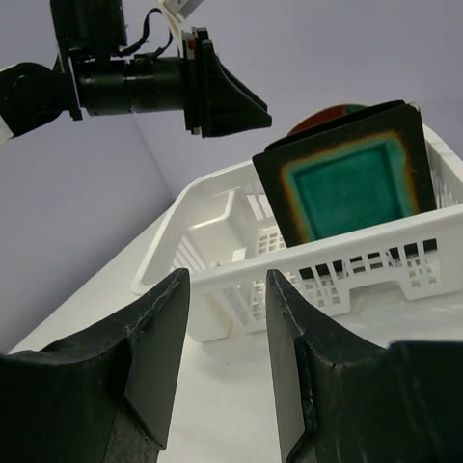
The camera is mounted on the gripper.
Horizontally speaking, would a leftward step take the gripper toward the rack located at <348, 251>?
No.
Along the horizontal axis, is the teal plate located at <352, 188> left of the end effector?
No.
